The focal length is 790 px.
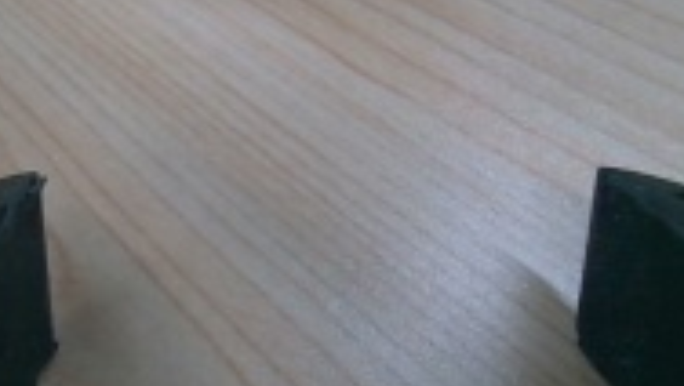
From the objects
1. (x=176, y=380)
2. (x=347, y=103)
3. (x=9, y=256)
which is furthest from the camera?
(x=347, y=103)

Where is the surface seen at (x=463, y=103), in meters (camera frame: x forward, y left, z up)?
(0.124, -0.018, 0.014)

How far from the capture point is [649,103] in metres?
0.127

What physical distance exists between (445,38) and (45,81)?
2.52 inches

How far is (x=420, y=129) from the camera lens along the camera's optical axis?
0.397 feet

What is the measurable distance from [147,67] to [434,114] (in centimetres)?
4.5

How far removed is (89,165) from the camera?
0.369ft

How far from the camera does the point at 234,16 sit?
0.127 metres

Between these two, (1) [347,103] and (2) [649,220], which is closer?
(2) [649,220]

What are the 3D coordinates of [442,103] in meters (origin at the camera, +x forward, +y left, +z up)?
(0.123, -0.015, 0.014)

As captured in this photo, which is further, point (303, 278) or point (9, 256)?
point (303, 278)

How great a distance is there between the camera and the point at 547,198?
11.8 cm

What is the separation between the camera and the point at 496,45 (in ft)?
0.426

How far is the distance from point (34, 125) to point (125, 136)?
0.55 inches

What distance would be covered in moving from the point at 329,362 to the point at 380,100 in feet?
0.137

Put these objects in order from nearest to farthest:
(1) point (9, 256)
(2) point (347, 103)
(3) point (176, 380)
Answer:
(1) point (9, 256), (3) point (176, 380), (2) point (347, 103)

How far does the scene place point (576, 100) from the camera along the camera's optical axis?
12.6 centimetres

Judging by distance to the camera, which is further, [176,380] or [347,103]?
[347,103]

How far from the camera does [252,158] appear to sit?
116 mm

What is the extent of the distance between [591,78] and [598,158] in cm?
1.5

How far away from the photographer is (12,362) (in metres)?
0.071

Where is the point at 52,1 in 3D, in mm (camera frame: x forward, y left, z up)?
(126, 48, 32)

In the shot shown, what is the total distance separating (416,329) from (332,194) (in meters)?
0.022
